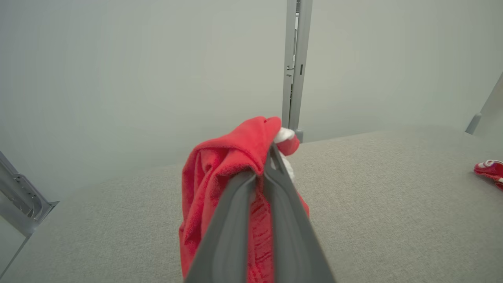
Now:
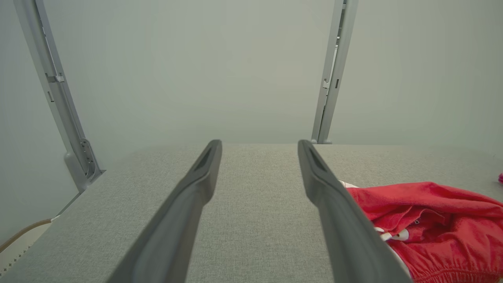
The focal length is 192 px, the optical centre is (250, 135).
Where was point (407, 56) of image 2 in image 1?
[372, 29]
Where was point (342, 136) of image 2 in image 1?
[312, 123]
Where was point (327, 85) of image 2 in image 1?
[290, 72]
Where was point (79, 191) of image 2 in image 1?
[25, 236]
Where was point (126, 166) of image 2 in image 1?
[53, 228]
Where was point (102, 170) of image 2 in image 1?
[51, 203]
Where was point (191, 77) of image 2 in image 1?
[128, 83]
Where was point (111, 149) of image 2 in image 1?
[54, 179]
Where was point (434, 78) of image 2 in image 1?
[400, 51]
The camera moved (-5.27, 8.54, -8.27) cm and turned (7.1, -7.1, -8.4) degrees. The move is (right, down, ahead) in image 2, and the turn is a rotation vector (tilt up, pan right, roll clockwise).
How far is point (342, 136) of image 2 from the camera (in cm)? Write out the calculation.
Same point in image 1: (312, 123)
Lens distortion: small
Without the rotation = (312, 123) rotated by (-7.1, 7.1, 8.4) degrees = (339, 158)
Disparity in y = 158 - 136 = 22 px
Pixels from centre = 158 - 135 = 23 px
Depth = (focal length · move down - pixels from centre · move ahead) / disparity = (192 · 8.54 - 23 · (-8.27)) / 22 = (1639.68 - (-190.21)) / 22 = 1829.89 / 22 = 83.2 cm
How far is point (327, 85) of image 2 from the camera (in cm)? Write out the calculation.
Same point in image 1: (290, 72)
Lens distortion: small
Without the rotation = (290, 72) rotated by (-7.1, 7.1, 8.4) degrees = (321, 104)
Disparity in y = 104 - 85 = 19 px
Pixels from centre = 104 - 135 = -31 px
Depth = (focal length · move down - pixels from centre · move ahead) / disparity = (192 · 8.54 - (-31) · (-8.27)) / 19 = (1639.68 - 256.37) / 19 = 1383.31 / 19 = 72.8 cm
